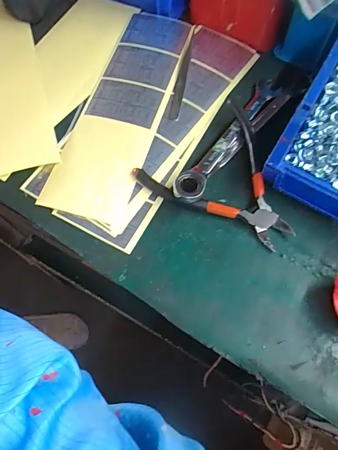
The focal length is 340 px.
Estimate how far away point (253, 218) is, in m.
0.31
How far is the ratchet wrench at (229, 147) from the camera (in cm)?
33.8
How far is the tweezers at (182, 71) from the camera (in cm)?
37.5
